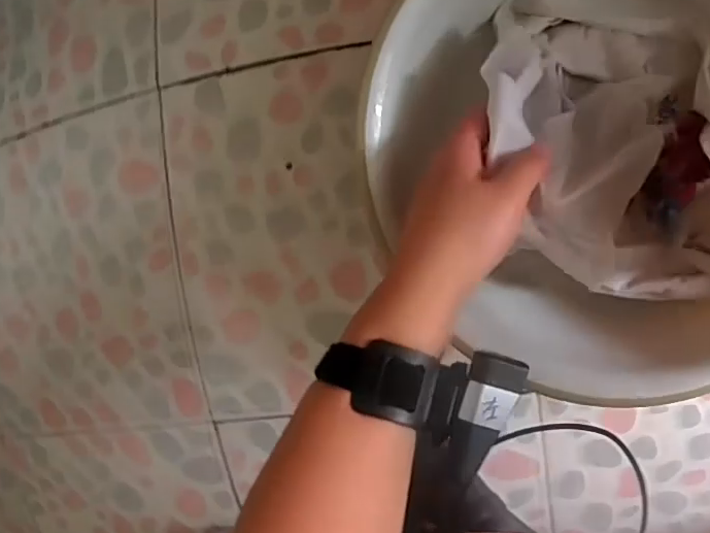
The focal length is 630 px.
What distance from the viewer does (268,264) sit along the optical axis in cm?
53.2

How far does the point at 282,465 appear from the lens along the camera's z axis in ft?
0.953

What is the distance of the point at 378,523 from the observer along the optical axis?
0.284 metres

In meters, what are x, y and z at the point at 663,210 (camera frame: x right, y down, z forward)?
(0.217, -0.044, 0.412)

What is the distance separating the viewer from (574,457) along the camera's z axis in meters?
0.512

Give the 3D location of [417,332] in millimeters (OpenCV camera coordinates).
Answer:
(29, 31, 297)

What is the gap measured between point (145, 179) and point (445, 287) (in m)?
0.350

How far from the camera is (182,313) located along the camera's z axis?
0.560 m

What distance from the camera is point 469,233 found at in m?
0.307

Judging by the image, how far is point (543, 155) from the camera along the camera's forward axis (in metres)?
0.354

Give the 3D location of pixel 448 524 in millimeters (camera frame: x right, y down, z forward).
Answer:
(68, 208, 479)

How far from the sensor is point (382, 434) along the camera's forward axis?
289 mm

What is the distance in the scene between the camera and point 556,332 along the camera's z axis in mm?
423
